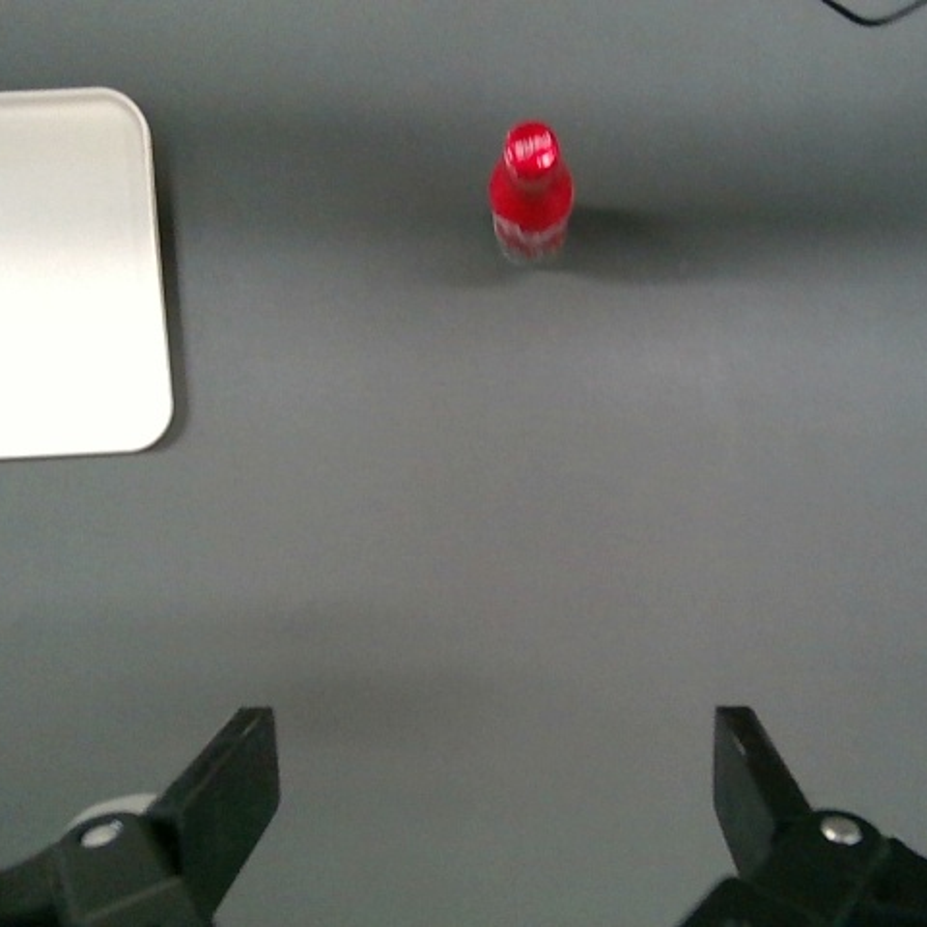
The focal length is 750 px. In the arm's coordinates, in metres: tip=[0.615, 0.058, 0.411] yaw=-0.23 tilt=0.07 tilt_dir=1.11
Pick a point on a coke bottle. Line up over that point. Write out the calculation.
Coke bottle: pixel (530, 188)
Going straight down, the gripper lands at: (515, 503)
Gap right in the picture ≈ 0.014 m
Gap up in the picture ≈ 0.192 m
Picture right, in the arm's axes = (cos(yaw), sin(yaw)) = (cos(-0.23), sin(-0.23)) = (0.974, -0.228)
Picture up, in the arm's axes = (-sin(yaw), cos(yaw)) = (0.228, 0.974)
Move = gap right × picture right + gap up × picture up = 0.014 × (0.974, -0.228) + 0.192 × (0.228, 0.974) = (0.057, 0.184) m
Target = tip + move = (0.615, 0.058) + (0.057, 0.184) = (0.672, 0.242) m
Length of the move = √(0.057² + 0.184²) = 0.193 m
Lined up before the move (within 0.02 m)? 0.193 ≥ 0.02, so no
